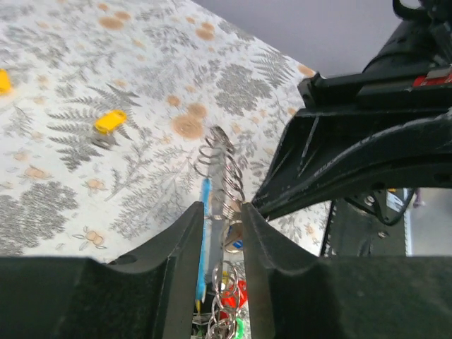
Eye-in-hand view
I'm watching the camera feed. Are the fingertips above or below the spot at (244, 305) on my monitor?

above

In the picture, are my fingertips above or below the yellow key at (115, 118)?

below

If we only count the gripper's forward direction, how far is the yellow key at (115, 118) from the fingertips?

around 19.8 cm

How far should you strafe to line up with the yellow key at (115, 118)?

left by 14.0 cm

